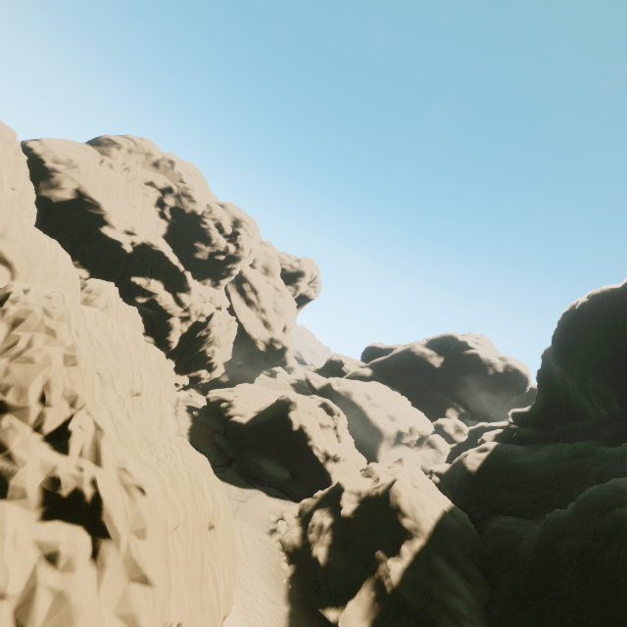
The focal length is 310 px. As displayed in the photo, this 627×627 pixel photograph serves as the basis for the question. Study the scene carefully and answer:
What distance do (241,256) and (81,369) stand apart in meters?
52.2

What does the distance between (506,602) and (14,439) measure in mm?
32179

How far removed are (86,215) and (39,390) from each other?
43470mm

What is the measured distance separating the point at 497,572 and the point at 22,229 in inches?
2005

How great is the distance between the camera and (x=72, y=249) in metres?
46.8

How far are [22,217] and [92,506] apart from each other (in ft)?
104

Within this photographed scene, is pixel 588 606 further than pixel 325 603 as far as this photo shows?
No

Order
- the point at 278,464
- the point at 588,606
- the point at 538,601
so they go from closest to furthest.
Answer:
the point at 588,606, the point at 538,601, the point at 278,464

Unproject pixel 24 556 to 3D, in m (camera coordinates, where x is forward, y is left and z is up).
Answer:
(10.00, 9.20, -7.77)

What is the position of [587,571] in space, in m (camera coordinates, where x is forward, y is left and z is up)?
(19.12, -16.70, -15.75)

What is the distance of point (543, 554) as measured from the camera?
22938mm

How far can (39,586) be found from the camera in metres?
9.78

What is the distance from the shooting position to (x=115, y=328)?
3073cm

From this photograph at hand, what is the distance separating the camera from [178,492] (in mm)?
14117

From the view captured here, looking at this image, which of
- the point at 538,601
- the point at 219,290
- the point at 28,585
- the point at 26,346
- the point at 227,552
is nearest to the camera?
the point at 28,585

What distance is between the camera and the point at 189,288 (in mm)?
58125

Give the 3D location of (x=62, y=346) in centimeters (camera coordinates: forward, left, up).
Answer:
(1503, 1205, -157)

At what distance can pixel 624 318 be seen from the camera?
120ft

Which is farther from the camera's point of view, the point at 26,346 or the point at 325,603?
the point at 325,603

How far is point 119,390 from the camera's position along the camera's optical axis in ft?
61.6

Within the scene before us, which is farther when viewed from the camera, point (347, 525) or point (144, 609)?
point (347, 525)

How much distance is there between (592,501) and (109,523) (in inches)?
1130

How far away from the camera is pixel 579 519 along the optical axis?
69.9 ft
